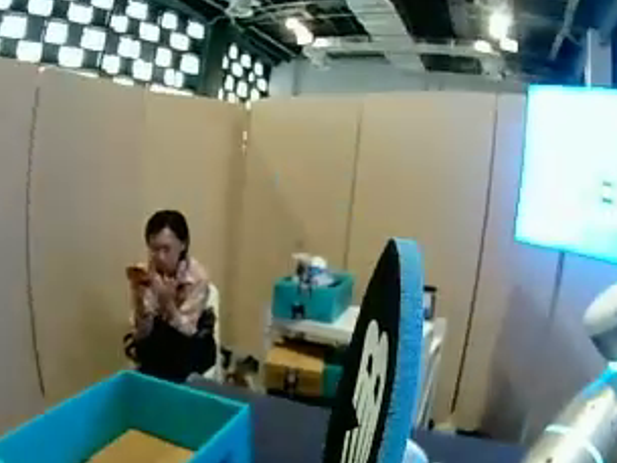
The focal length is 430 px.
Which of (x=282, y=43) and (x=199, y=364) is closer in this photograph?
(x=199, y=364)

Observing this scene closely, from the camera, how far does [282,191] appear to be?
2614 millimetres

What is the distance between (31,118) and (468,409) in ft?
8.698

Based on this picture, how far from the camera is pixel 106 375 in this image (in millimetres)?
2203

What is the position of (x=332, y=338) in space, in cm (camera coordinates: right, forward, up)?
(11.0, 193.1, -49.4)

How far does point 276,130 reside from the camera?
2647 millimetres

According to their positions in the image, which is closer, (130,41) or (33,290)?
(33,290)

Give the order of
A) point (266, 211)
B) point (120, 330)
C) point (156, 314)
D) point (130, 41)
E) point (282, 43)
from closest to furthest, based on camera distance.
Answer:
point (156, 314)
point (120, 330)
point (266, 211)
point (130, 41)
point (282, 43)

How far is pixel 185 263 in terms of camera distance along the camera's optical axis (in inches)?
70.01

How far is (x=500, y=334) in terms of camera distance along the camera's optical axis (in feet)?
6.238

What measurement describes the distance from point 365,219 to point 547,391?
131.8 cm

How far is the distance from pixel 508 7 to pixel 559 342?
5.968 m

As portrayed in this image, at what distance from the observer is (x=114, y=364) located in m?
2.247

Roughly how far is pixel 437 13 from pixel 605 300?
7.483 metres

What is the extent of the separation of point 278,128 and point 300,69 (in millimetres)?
6619

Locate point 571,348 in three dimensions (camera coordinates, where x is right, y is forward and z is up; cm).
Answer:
(125.5, 171.1, -51.5)

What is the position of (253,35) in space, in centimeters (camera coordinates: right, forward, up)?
(-117.5, 797.6, 399.8)

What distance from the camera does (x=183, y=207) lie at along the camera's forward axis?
100.46 inches

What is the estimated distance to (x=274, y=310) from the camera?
190.2 cm

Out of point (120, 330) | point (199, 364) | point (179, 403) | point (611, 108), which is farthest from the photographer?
point (120, 330)

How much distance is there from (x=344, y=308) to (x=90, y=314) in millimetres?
1386

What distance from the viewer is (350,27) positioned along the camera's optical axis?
763.4cm

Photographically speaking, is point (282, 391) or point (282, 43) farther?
point (282, 43)
